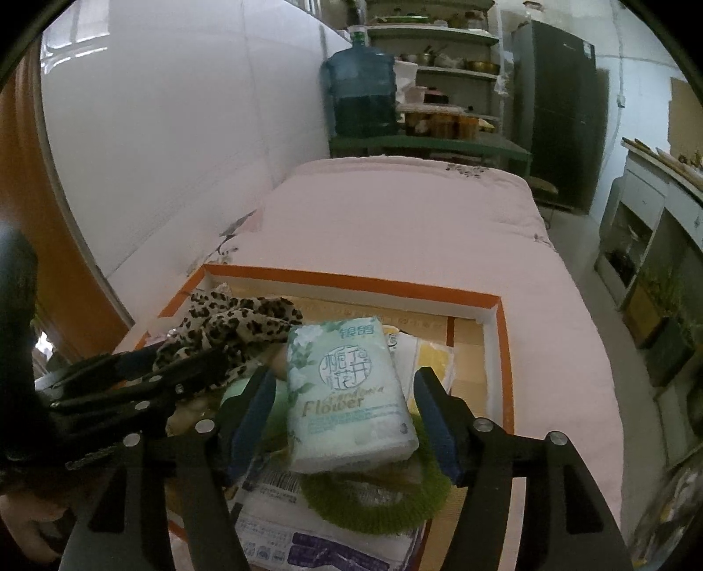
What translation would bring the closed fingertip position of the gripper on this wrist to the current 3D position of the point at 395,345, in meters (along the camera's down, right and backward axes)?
(-0.006, 0.032, -0.054)

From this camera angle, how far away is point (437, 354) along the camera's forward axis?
176 millimetres

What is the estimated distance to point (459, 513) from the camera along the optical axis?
0.112 m

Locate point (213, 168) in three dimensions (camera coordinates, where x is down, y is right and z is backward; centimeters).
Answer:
(-22.5, -22.7, -38.0)

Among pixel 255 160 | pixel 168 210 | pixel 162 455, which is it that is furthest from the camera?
pixel 255 160

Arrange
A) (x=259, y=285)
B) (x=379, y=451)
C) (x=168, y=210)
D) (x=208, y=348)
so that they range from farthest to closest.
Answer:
1. (x=168, y=210)
2. (x=259, y=285)
3. (x=208, y=348)
4. (x=379, y=451)

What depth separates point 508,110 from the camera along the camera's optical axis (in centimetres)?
141.3

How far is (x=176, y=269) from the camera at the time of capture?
0.339 m

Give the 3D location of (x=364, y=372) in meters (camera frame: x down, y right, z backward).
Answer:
(0.033, 0.008, -0.119)

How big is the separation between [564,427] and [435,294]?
155mm

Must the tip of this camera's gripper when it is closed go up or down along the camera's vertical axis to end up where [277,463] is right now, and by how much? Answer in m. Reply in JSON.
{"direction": "down", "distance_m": 0.057}

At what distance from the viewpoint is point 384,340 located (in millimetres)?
138

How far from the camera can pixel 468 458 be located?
0.064m

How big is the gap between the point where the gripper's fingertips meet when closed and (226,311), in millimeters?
99

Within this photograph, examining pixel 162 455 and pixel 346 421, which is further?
pixel 346 421

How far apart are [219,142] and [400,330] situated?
43.3cm

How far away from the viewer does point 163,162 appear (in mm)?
274

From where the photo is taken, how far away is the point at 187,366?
4.77 inches

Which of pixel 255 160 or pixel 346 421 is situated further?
pixel 255 160

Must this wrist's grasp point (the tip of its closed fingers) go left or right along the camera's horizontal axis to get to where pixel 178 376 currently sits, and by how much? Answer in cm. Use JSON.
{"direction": "left", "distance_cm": 8.6}

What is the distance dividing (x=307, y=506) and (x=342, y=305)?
0.169 metres

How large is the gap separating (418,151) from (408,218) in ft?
2.645

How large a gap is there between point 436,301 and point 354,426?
0.143m

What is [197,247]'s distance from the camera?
0.377m

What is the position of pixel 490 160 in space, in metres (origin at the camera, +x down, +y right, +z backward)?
(-0.979, 1.007, -1.526)

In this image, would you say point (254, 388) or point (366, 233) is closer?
point (254, 388)

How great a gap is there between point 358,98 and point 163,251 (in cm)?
94.7
